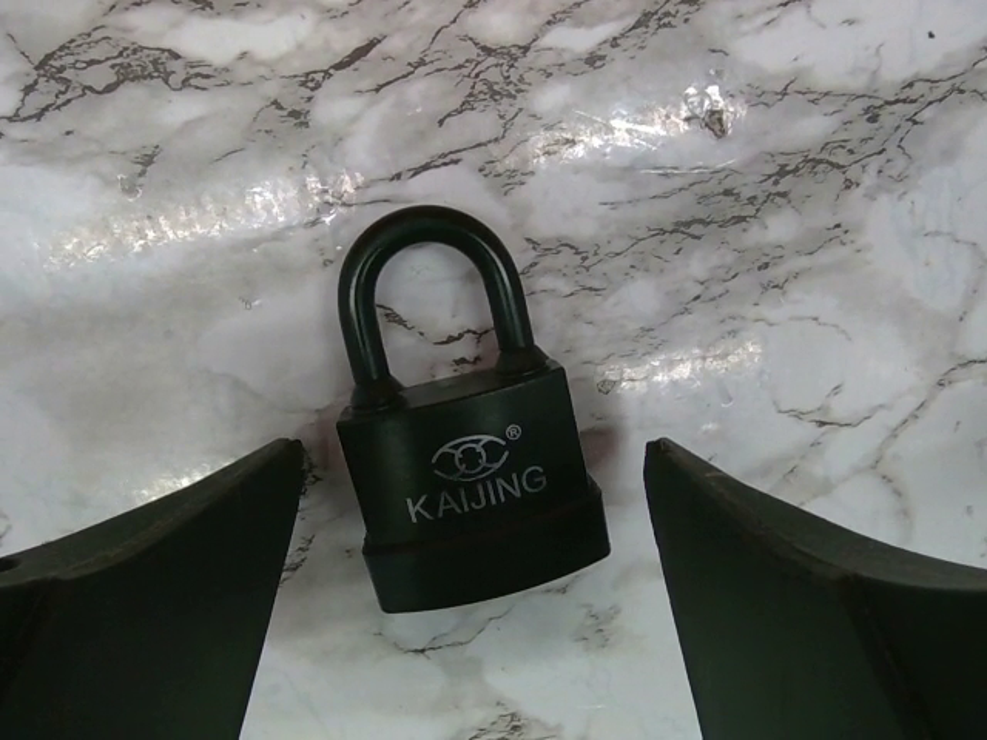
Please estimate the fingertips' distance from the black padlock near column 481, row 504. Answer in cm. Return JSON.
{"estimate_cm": 1.8}
